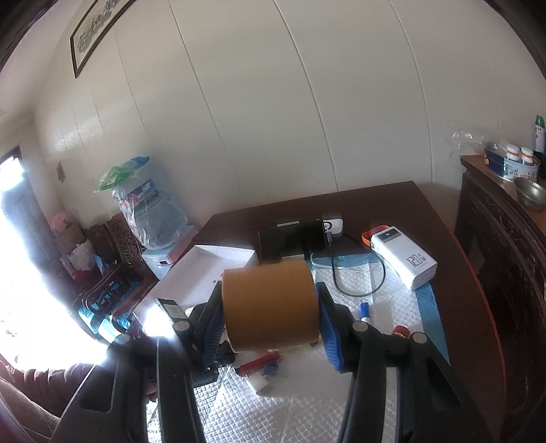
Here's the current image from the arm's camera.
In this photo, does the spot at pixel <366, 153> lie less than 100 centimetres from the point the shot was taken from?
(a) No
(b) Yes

(b) Yes

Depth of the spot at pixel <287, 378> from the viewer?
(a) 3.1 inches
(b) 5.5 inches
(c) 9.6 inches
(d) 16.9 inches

(c) 9.6 inches

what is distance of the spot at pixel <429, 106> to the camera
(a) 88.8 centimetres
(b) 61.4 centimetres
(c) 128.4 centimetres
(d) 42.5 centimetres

(d) 42.5 centimetres

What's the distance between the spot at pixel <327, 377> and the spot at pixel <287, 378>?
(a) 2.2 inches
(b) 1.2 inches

(a) 2.2 inches

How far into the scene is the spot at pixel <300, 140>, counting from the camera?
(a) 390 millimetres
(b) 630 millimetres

(b) 630 millimetres

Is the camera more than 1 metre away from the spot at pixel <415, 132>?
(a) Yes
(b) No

(b) No

